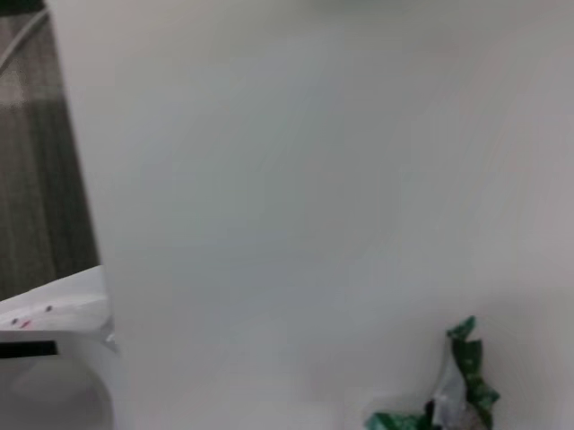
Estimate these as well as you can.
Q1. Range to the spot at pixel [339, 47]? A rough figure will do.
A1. Roughly 25 cm.

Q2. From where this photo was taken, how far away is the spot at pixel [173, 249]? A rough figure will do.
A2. It's roughly 24 cm from the lens.

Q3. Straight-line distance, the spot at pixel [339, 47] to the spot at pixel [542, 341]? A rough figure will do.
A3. roughly 15 cm

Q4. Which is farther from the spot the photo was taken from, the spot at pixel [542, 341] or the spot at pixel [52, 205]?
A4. The spot at pixel [52, 205], by depth.

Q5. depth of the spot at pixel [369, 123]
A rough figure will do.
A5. Around 24 cm.

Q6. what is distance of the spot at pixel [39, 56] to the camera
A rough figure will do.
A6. Its depth is about 124 cm.

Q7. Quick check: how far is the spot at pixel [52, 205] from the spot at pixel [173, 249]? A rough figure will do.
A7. Straight line: 113 cm.

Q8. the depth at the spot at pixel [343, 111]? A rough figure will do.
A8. 24 cm or so.

